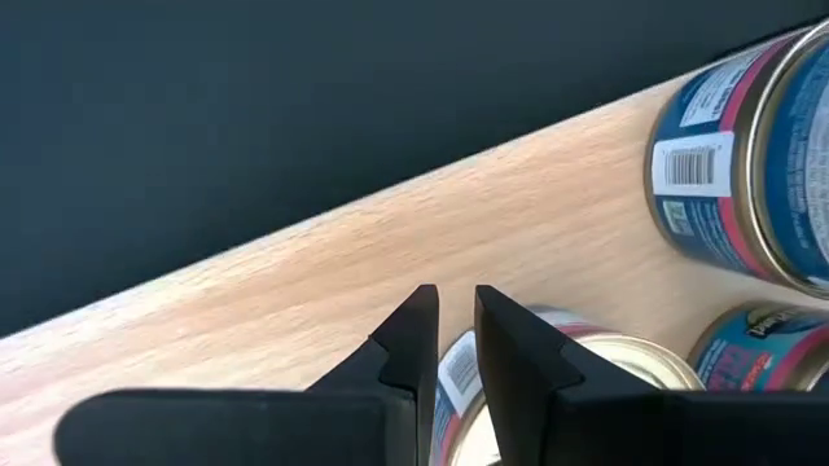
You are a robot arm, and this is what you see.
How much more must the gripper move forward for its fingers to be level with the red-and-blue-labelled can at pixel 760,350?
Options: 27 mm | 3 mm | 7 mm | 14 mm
27 mm
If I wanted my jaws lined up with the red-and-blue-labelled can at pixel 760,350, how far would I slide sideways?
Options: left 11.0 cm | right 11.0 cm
right 11.0 cm
